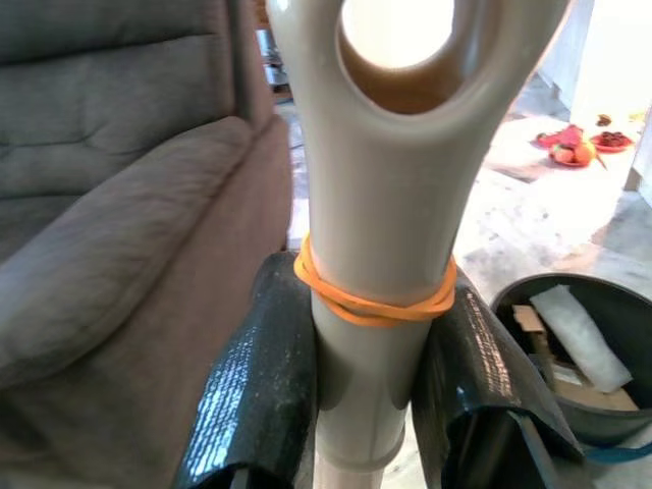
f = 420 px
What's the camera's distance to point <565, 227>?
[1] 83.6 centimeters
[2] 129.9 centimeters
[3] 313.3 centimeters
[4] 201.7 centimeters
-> [2] 129.9 centimeters
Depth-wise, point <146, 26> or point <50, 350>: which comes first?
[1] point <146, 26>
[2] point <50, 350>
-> [2] point <50, 350>
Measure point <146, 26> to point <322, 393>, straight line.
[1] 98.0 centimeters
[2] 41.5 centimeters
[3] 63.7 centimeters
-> [1] 98.0 centimeters
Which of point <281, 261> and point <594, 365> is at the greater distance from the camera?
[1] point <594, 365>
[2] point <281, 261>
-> [1] point <594, 365>
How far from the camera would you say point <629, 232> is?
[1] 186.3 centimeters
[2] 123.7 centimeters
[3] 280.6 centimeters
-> [2] 123.7 centimeters
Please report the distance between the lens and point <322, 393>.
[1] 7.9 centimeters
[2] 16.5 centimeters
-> [1] 7.9 centimeters
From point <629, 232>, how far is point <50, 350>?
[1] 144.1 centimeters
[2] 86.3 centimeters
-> [1] 144.1 centimeters
